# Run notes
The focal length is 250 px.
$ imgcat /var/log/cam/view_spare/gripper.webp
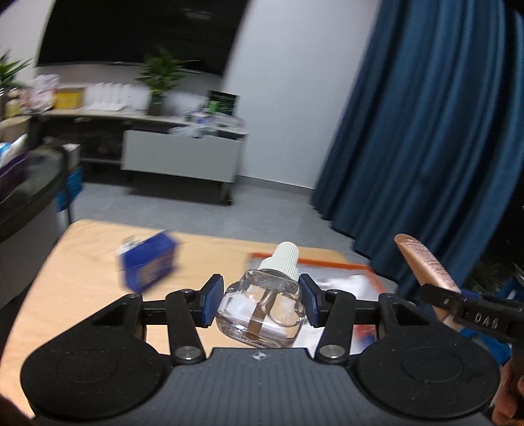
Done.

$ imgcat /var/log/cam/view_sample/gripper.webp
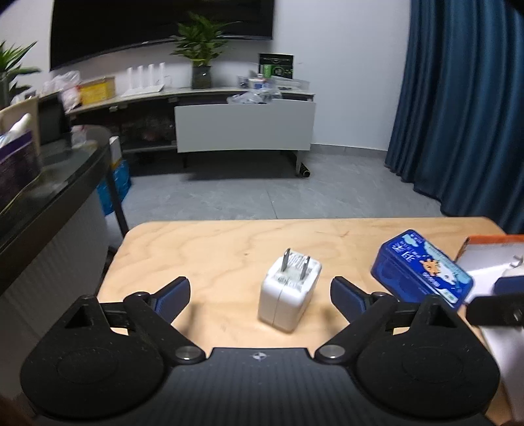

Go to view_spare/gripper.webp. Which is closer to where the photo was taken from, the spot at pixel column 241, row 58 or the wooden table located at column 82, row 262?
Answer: The wooden table located at column 82, row 262 is closer.
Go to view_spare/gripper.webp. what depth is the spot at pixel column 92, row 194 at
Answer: 114.4 centimetres, roughly.
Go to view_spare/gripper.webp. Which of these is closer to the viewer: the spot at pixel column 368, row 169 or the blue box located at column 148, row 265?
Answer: It looks like the blue box located at column 148, row 265 is nearer.
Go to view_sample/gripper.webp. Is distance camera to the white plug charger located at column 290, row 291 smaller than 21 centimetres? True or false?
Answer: true
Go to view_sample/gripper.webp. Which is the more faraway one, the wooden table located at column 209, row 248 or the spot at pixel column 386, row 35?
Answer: The spot at pixel column 386, row 35 is deeper.
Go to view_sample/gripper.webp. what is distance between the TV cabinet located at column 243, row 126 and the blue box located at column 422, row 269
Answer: Estimated: 97.2 centimetres.
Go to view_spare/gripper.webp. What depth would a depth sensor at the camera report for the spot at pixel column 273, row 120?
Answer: It's about 165.5 centimetres away.
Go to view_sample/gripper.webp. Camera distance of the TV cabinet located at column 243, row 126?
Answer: Depth: 99.2 centimetres.
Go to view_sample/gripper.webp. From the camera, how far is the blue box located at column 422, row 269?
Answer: Looks like 16.1 centimetres.
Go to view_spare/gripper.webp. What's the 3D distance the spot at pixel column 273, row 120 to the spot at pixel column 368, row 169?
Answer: Roughly 75.9 centimetres.
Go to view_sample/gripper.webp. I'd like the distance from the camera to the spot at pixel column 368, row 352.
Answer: Roughly 5.6 centimetres.
